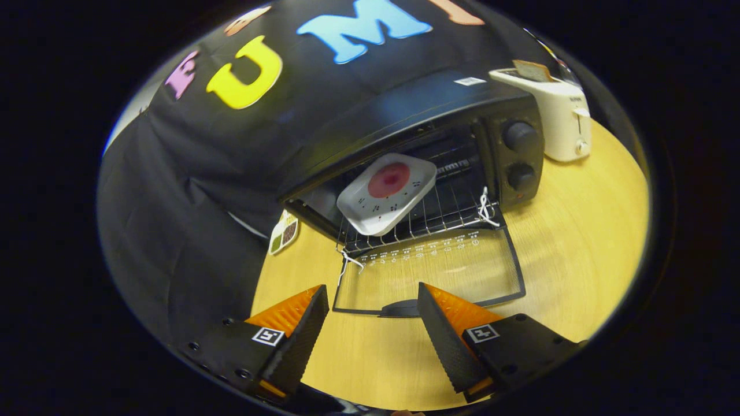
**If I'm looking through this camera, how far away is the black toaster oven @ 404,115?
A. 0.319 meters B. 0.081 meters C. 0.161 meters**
C

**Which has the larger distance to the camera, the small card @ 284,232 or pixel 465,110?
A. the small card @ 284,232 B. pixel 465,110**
A

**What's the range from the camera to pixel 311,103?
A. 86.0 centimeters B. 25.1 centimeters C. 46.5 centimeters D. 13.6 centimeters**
C

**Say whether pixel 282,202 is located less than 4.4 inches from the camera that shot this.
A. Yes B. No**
B

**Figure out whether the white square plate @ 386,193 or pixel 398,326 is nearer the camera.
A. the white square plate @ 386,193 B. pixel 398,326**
B

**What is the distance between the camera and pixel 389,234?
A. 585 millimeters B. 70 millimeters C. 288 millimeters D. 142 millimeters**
C

